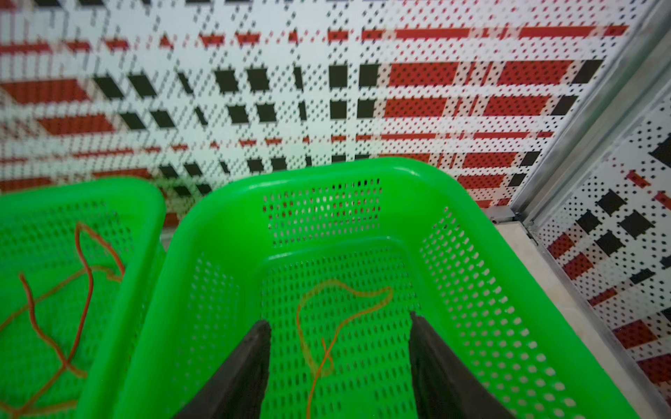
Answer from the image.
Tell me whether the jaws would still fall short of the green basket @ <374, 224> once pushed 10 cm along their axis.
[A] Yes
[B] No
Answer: A
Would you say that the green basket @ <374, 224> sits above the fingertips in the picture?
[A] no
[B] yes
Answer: B
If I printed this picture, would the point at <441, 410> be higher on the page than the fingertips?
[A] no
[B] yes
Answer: A
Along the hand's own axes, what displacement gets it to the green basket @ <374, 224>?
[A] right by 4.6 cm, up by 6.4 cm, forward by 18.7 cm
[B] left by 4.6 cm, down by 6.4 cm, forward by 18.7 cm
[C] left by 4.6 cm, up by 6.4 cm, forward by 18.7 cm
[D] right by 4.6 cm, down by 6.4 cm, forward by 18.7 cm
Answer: D
